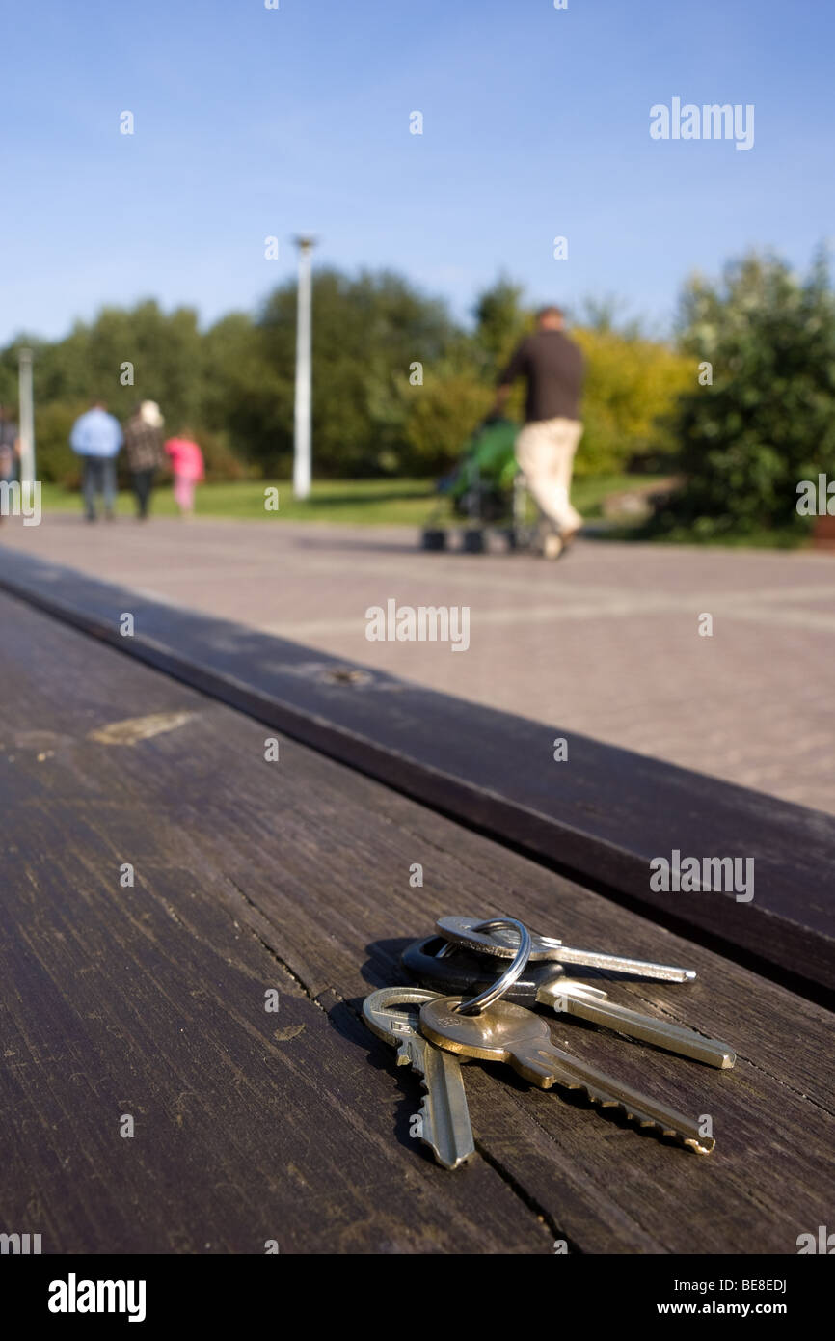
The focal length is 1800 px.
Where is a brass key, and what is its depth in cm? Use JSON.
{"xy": [547, 1061], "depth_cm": 34.3}
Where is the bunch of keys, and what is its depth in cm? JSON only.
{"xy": [516, 1027], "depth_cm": 34.8}
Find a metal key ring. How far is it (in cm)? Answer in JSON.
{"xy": [508, 972], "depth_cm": 34.6}
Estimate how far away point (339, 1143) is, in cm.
33.8
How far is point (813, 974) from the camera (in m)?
0.36
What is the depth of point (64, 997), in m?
0.35
